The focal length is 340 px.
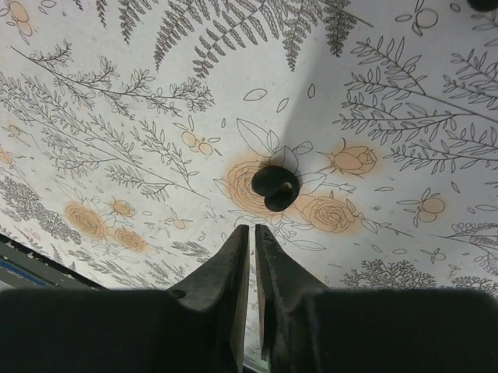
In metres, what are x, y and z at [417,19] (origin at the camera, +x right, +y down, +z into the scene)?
(0.059, -0.058, 0.115)

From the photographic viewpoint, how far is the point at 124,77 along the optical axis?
174 millimetres

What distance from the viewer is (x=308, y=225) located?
0.20 m

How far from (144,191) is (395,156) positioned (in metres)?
0.16

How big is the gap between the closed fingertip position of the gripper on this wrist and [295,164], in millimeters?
45

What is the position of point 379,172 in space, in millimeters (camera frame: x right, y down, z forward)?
(62, -7, 158)

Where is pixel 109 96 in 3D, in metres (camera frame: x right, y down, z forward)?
(-0.077, -0.049, 0.186)

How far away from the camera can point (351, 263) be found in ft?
0.67

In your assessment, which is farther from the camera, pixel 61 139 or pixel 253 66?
pixel 61 139

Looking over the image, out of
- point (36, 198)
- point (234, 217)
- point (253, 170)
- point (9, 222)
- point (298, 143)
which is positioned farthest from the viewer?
point (9, 222)

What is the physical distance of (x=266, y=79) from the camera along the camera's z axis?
0.487 ft

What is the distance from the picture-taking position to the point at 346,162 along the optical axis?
0.528 feet

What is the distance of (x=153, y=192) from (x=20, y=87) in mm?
101

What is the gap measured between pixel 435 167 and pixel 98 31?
6.65 inches

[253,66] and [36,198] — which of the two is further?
[36,198]

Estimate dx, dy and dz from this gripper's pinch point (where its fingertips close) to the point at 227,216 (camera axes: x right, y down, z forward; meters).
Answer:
(-0.015, -0.001, 0.067)

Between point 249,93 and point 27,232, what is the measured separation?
0.985 ft

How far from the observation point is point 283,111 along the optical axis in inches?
6.13

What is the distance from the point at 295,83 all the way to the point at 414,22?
0.162 feet

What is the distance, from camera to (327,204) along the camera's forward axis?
18.1cm

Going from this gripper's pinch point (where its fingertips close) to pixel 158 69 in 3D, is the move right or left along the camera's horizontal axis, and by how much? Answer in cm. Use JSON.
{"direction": "left", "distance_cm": 4.5}

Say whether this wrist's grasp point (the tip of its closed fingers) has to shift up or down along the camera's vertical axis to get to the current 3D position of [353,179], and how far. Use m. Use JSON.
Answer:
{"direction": "up", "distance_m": 0.024}

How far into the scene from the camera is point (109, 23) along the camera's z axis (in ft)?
0.52

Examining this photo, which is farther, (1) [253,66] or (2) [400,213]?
(2) [400,213]

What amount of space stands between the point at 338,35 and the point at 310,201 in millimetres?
87

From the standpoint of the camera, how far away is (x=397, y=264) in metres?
0.19

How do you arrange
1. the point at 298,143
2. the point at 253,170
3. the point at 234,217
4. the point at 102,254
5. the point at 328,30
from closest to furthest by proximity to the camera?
1. the point at 328,30
2. the point at 298,143
3. the point at 253,170
4. the point at 234,217
5. the point at 102,254
